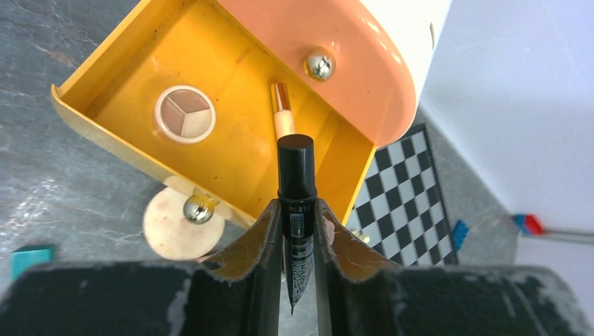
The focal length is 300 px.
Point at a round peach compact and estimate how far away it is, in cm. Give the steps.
Location: (184, 108)
Edge pixels: (155, 114), (215, 114)
Apparent span = 215 − 155 = 60 px
Actual span ≈ 4.7 cm
Distance from the camera = focal length × actual span ÷ apparent span = 300 × 4.7 ÷ 60 = 23.5 cm
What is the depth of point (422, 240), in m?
0.555
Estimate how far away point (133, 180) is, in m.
0.327
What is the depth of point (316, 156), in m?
0.339
